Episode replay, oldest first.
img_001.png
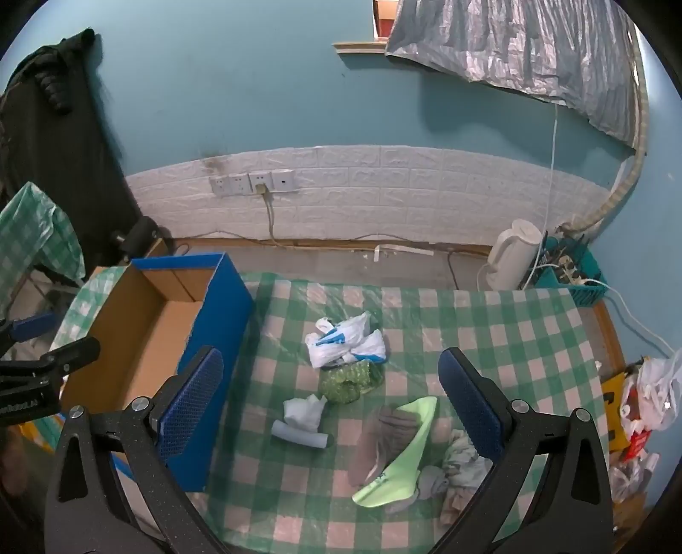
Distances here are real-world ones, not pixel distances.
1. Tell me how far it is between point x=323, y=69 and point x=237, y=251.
Approximately 0.788 m
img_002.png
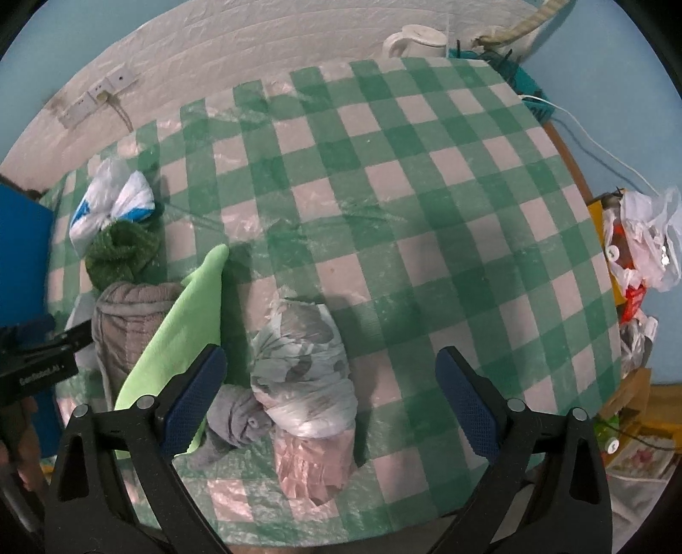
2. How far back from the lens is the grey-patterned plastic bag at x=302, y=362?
Approximately 0.125 m
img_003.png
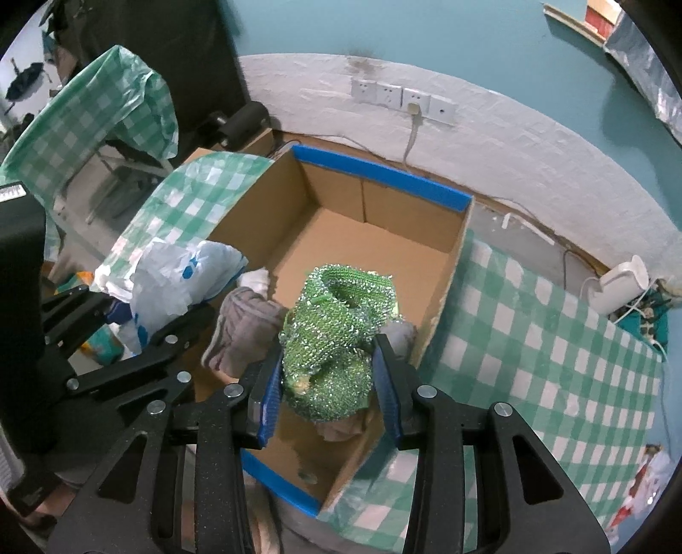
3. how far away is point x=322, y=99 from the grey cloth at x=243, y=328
Approximately 0.871 m
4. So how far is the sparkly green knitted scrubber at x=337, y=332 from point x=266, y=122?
Approximately 1.093 m
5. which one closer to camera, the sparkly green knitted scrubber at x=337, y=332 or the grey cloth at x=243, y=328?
The sparkly green knitted scrubber
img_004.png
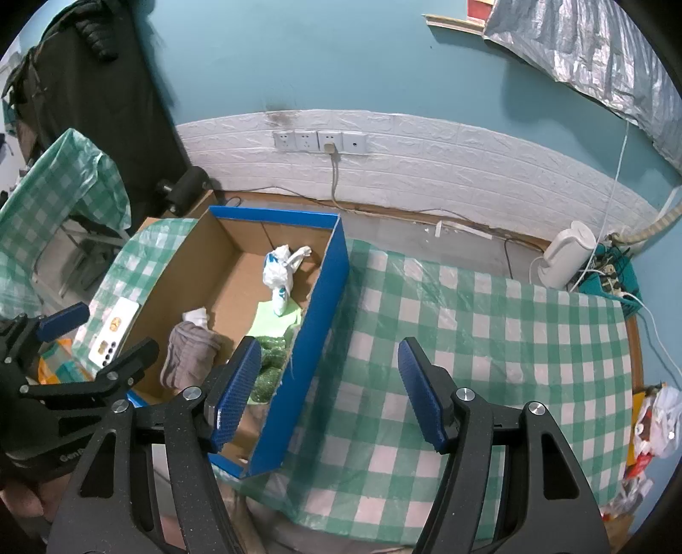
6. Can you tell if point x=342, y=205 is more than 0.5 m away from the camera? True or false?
True
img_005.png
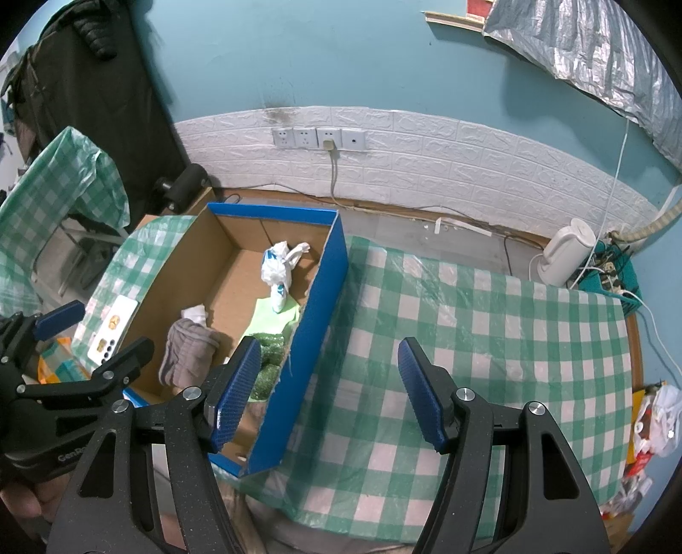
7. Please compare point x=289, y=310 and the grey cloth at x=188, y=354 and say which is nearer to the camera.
The grey cloth at x=188, y=354
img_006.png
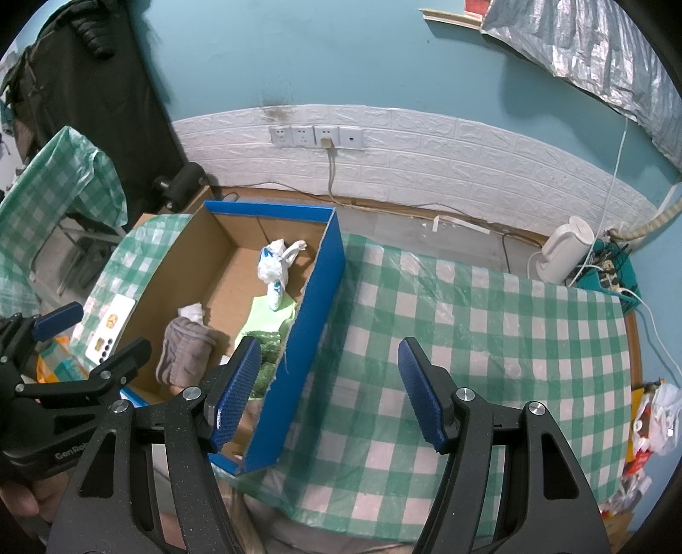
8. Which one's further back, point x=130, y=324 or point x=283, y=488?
Point x=130, y=324
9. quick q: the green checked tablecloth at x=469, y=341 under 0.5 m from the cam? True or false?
True
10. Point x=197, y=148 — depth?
Approximately 0.964 m
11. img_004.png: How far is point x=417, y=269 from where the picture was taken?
Approximately 0.387 m
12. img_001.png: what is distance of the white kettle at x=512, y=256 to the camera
Approximately 0.700 m
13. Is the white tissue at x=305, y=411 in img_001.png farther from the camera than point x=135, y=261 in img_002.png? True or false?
True
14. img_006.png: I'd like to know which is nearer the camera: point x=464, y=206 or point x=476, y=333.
Point x=476, y=333
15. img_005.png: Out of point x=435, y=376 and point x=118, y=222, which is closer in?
Point x=435, y=376
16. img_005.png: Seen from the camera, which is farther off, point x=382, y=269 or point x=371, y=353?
Point x=382, y=269
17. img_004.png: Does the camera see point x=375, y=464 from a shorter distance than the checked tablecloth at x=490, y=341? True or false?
True
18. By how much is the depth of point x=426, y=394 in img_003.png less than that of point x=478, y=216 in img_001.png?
0.754 m
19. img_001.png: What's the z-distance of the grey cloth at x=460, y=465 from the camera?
Approximately 0.207 m
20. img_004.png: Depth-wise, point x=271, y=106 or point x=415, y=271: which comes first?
Point x=415, y=271
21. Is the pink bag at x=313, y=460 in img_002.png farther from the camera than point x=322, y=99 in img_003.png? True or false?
False
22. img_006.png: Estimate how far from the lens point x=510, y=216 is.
Approximately 0.797 m
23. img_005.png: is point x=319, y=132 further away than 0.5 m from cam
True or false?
True
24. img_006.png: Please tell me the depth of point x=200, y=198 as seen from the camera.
Approximately 1.016 m
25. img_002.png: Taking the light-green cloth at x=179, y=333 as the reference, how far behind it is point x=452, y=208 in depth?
Approximately 0.060 m
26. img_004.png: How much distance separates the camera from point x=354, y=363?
Approximately 0.319 m
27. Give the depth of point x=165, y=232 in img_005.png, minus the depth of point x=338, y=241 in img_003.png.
0.155 m
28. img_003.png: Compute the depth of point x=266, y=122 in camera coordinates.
Approximately 0.932 m
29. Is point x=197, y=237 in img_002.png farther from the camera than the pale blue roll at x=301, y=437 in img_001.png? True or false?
False
